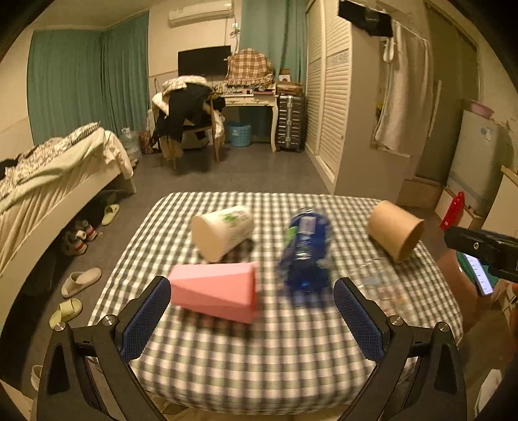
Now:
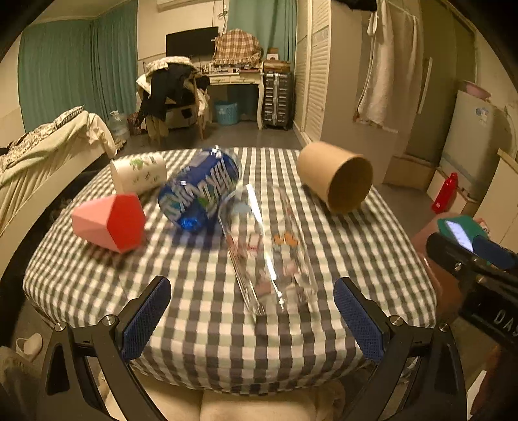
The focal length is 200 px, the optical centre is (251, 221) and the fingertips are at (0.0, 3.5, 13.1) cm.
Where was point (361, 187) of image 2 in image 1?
[413, 239]
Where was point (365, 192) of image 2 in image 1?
[415, 243]
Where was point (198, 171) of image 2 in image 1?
[317, 240]
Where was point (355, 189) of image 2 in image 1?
[412, 244]
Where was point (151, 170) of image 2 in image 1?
[245, 226]
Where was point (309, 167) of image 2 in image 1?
[381, 227]
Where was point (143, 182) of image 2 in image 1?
[238, 239]
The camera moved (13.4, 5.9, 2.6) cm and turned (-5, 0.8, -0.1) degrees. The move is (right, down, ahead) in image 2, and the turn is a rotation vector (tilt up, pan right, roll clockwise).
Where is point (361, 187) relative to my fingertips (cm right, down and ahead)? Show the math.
Match in image 1: (413, 239)
Lens distortion: too large to triangulate
Depth by eye ≈ 26.1 cm
Right of the camera ≈ 16.3 cm
Down from the camera ≈ -5.0 cm
Offset = (right, down, depth) - fingertips = (16.3, -5.0, 26.1) - (0.0, 3.5, 13.1) = (16.3, -8.5, 13.0) cm
Between the fingers? no
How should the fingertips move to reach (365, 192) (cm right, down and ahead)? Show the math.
Match in image 1: (415, 243)
Lens distortion: too large to triangulate
Depth by eye ≈ 25.7 cm
Right of the camera ≈ 16.7 cm
Down from the camera ≈ -4.3 cm
Offset = (right, down, depth) - fingertips = (16.7, -4.3, 25.7) - (0.0, 3.5, 13.1) = (16.7, -7.8, 12.6) cm
Between the fingers? no
